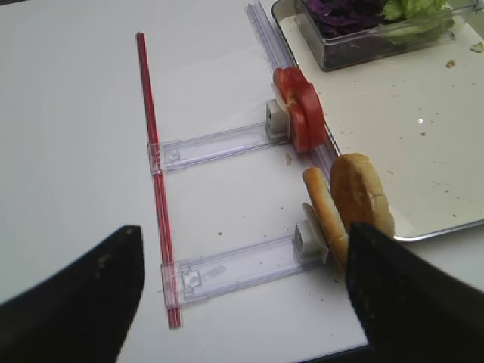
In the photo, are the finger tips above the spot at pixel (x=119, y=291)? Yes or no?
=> yes
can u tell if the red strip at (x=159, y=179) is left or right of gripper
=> left
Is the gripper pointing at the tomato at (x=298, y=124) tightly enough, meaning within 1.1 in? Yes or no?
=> no
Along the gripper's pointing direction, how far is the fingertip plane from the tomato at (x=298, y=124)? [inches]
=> around 9.1 in
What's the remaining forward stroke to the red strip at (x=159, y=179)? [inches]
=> around 10.1 in
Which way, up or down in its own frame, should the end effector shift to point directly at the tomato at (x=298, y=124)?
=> down
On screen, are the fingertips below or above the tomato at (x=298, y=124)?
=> below
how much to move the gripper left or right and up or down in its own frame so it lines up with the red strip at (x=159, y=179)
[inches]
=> left: 3.4 in, down: 3.5 in
